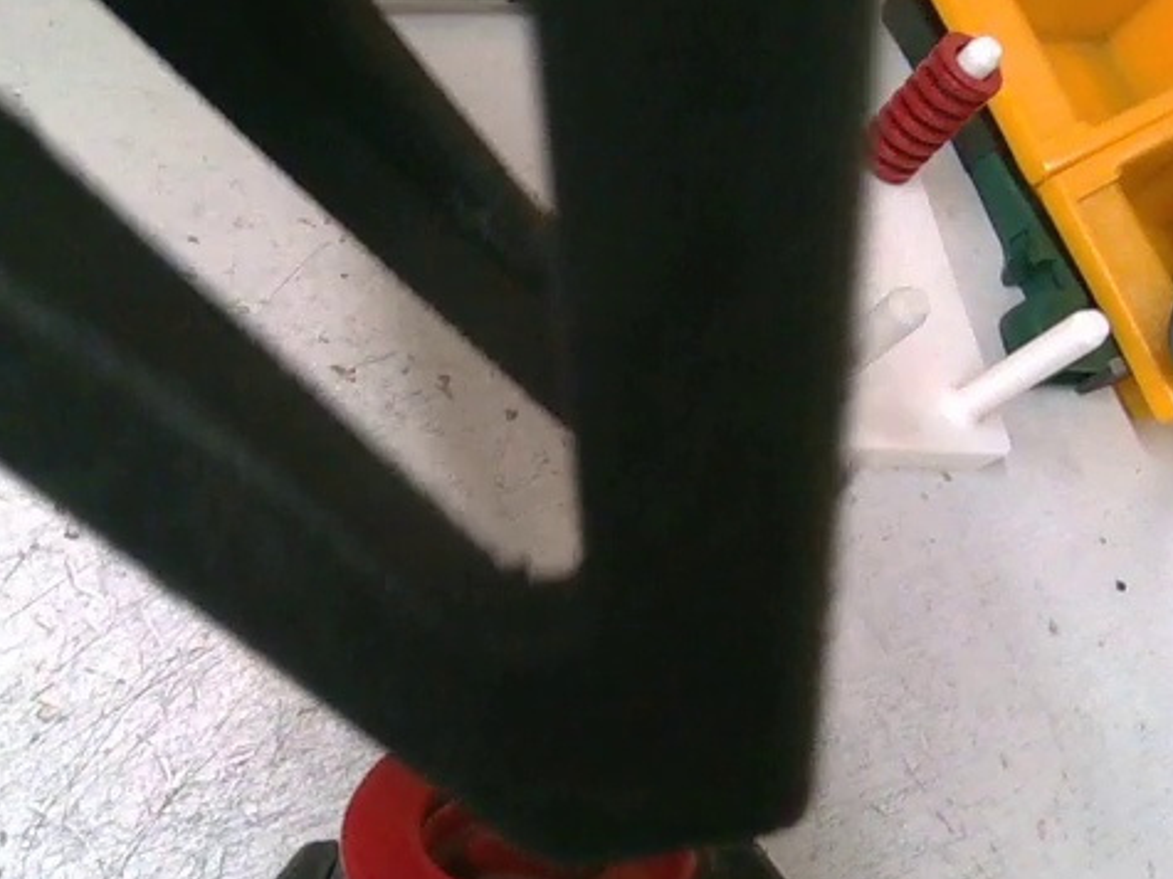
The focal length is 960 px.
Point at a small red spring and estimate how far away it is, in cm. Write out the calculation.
Location: (929, 112)
Edge pixels: (907, 82), (959, 128)
Apparent size = sqrt((959 - 907)^2 + (128 - 82)^2) = 69 px
Physical size: about 2.7 cm
Depth = focal length * physical size / apparent size = 960 * 2.7 / 69 = 37.6 cm
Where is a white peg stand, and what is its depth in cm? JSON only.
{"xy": [942, 383], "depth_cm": 36.7}
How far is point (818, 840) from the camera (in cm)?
29.4
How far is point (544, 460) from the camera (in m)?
0.30
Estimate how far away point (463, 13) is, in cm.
36.1
